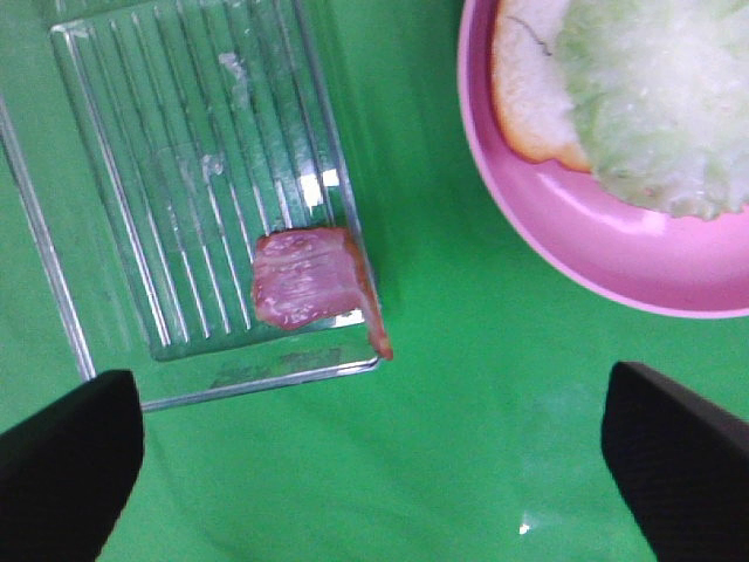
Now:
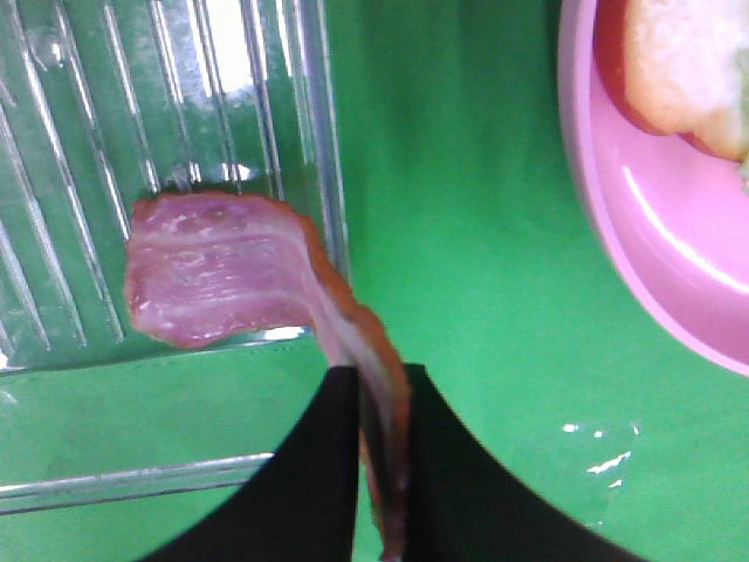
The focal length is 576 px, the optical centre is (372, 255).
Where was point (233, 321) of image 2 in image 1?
[313, 310]
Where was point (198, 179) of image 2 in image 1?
[289, 226]
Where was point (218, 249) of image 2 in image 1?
[302, 264]
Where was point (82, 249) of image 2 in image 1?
[228, 273]
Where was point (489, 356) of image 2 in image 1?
[483, 331]
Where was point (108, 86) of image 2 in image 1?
[243, 180]
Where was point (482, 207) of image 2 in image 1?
[457, 227]
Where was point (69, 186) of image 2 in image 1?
[223, 236]
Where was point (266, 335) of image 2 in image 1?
[332, 322]
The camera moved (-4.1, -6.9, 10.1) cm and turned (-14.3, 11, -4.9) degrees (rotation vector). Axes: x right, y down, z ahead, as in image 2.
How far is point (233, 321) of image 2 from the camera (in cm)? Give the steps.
Same point in image 1: (313, 310)
Lens distortion: small
Corrected for the turn = (313, 310) rotated by (14.3, -11, 4.9) degrees = (198, 154)
Disparity in y = 154 - 321 = -167 px
Pixels from centre = 154 - 255 = -101 px
Depth = (focal length · move down - pixels from centre · move ahead) / disparity = (576 · (-6.9) - (-101) · 10.1) / (-167) = (-3974.4 - (-1020.1)) / (-167) = -2954.3 / (-167) = 17.7 cm
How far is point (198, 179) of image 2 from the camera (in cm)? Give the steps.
Same point in image 1: (289, 226)
Lens distortion: small
Corrected for the turn = (289, 226) rotated by (14.3, -11, 4.9) degrees = (174, 58)
Disparity in y = 58 - 179 = -121 px
Pixels from centre = 58 - 255 = -197 px
Depth = (focal length · move down - pixels from centre · move ahead) / disparity = (576 · (-6.9) - (-197) · 10.1) / (-121) = (-3974.4 - (-1989.7)) / (-121) = -1984.7 / (-121) = 16.4 cm
